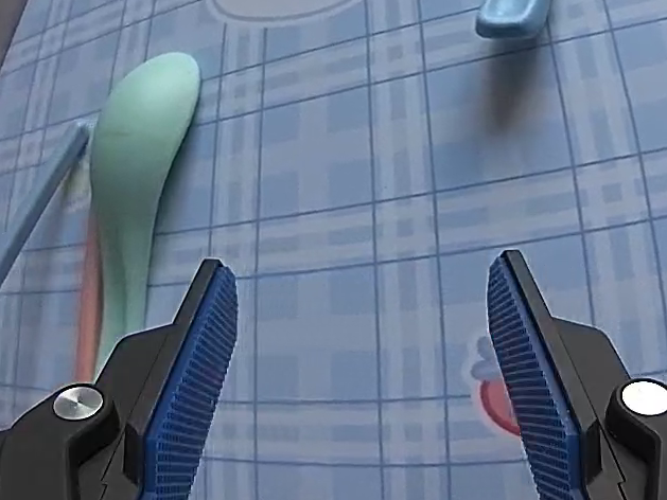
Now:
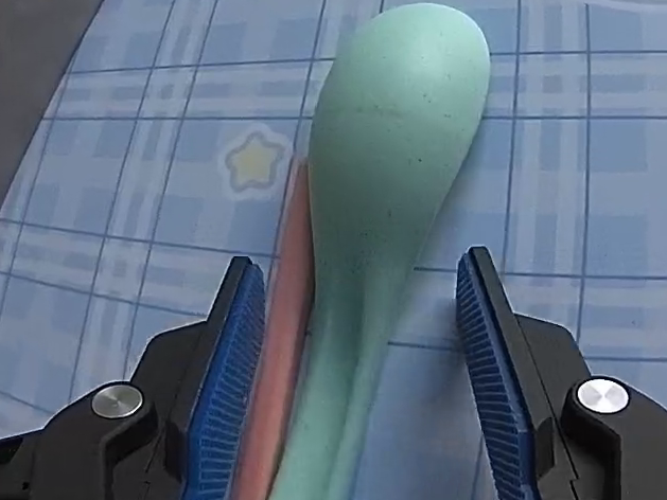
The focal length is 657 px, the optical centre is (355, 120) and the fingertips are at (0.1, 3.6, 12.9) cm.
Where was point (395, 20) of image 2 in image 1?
[140, 70]
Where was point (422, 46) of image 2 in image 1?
[147, 84]
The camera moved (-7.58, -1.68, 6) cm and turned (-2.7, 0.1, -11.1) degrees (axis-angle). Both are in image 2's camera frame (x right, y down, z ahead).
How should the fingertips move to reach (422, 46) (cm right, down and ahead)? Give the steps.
In image 1: (147, 84)
Lens distortion: small
Corrected for the turn = (147, 84) rotated by (2.7, -0.1, 11.1) degrees = (159, 13)
Disparity in x = 159 - 422 = -263 px
Pixels from centre = 159 - 355 = -196 px
Depth = (focal length × move right - pixels from centre × move ahead) / disparity = (657 × (-7.58) - (-196) × 6) / (-263) = (-4980.06 - (-1176)) / (-263) = -3804.06 / (-263) = 14.5 cm
Right of the camera = (x - centre x) × depth / focal length = (422 - 355) × 14.5 / 657 = 1.5 cm
Down from the camera = (y - centre y) × depth / focal length = (46 - 120) × 14.5 / 657 = -1.6 cm
From the fingertips = (right, down, depth) - fingertips = (1.5, -1.6, 14.5) - (0.1, 3.6, 12.9) = (1.4, -5.2, 1.6) cm
Between the fingers? no
